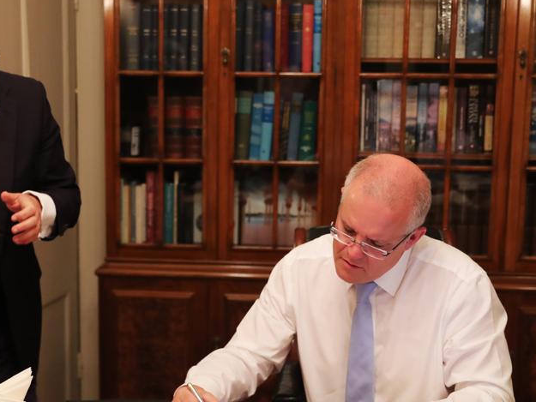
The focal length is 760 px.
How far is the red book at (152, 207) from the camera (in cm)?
300.8
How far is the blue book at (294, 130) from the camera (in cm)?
292.8
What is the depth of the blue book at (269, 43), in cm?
288.3
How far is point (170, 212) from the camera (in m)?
3.004
